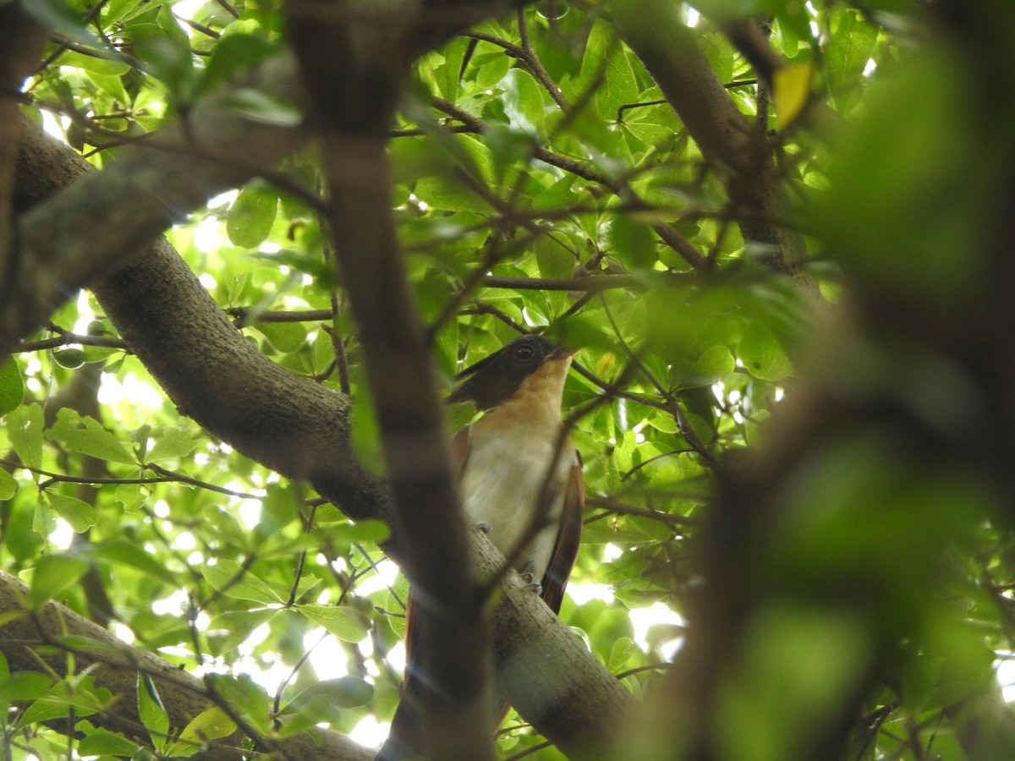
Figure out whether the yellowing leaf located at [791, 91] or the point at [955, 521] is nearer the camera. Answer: The point at [955, 521]
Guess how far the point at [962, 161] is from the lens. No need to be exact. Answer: Approx. 664 millimetres
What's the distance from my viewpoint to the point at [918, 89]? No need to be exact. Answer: Approx. 660 millimetres
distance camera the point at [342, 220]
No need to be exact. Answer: Approx. 780 millimetres
